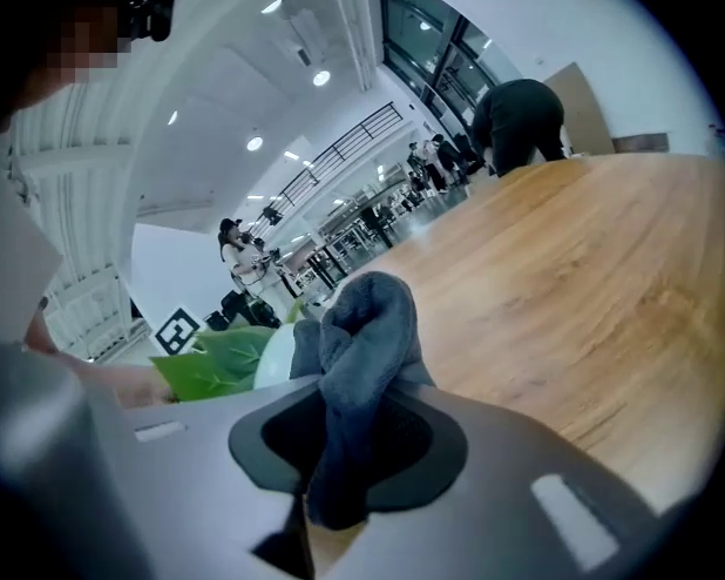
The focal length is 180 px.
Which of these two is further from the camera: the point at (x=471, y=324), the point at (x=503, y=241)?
point at (x=503, y=241)

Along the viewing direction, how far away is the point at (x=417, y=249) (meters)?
0.57

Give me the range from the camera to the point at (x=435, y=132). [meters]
3.88

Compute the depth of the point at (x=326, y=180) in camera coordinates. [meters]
5.88

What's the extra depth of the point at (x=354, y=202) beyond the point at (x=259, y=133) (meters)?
2.54

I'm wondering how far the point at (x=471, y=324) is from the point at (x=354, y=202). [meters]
7.55

